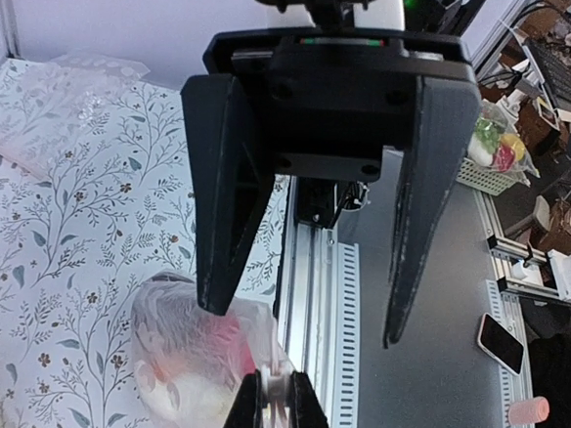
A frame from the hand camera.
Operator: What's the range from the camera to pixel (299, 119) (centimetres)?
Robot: 13.5 cm
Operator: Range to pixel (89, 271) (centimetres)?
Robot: 38.7 cm
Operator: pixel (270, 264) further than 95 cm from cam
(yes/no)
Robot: no
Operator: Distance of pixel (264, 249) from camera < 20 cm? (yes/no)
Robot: no
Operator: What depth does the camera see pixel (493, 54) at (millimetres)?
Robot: 527 mm
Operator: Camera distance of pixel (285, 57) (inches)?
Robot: 4.1 in
